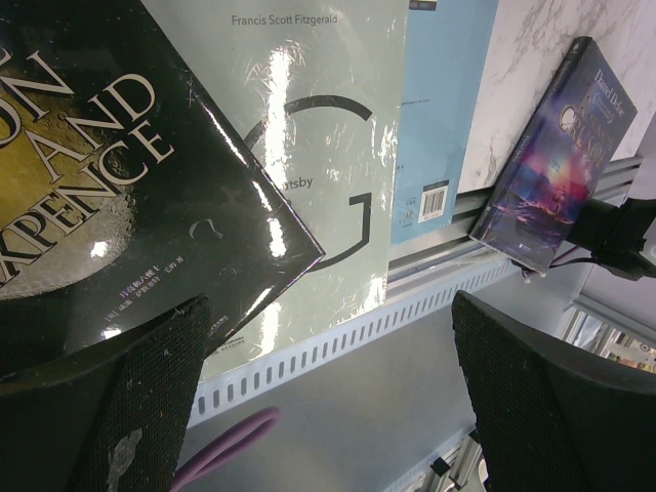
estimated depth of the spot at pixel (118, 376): 86 millimeters
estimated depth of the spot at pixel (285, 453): 386 millimeters
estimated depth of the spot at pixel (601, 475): 67 millimeters
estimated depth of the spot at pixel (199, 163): 169 millimeters
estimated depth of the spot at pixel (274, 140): 200 millimeters
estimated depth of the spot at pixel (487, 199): 419 millimeters
